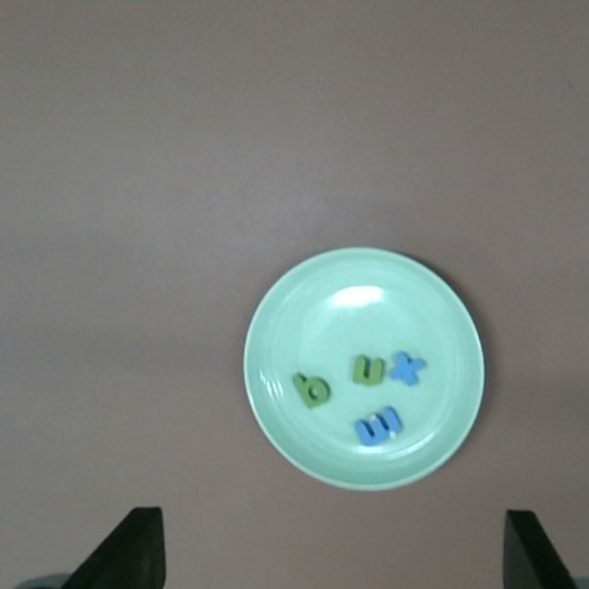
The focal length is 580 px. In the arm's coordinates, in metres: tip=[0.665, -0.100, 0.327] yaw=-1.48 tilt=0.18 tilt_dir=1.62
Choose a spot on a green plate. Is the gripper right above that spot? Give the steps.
Green plate: at (462, 348)
Spot straight below the gripper: (427, 367)
Error right in the image ~ 0.030 m
Error up in the image ~ 0.017 m
Image right, in the arm's axes = (cos(yaw), sin(yaw)) = (cos(-1.48), sin(-1.48)) = (0.091, -0.996)
Image up, in the arm's axes = (-sin(yaw), cos(yaw)) = (0.996, 0.091)
Move = error right * image right + error up * image up = 0.030 * (0.091, -0.996) + 0.017 * (0.996, 0.091) = (0.020, -0.028) m
New position = tip + move = (0.665, -0.100) + (0.020, -0.028) = (0.685, -0.128) m
Distance to move = sqrt(0.020**2 + (-0.028)**2) = 0.034 m
Lined up (within 0.02 m)? 0.034 >= 0.02, so no
